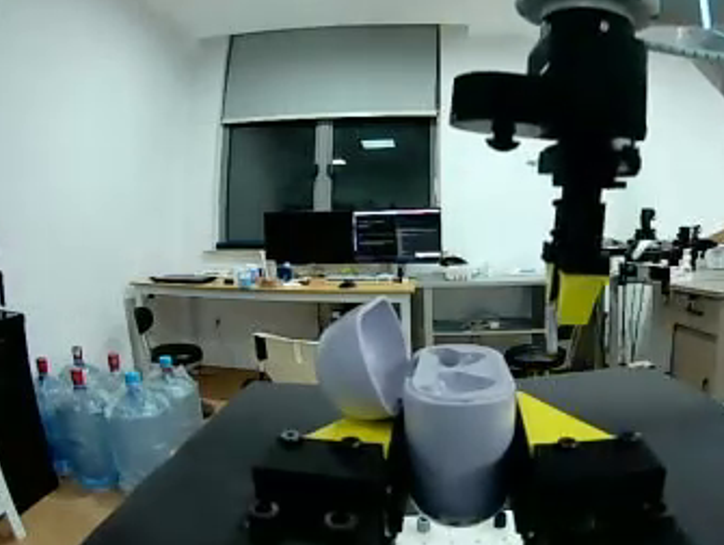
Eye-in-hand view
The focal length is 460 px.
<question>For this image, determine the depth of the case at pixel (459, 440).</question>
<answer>0.09 meters.</answer>
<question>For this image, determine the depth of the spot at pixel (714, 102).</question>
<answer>2.30 meters.</answer>
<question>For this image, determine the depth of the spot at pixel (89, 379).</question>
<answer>1.65 meters.</answer>
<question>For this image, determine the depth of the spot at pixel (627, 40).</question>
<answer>0.20 meters.</answer>
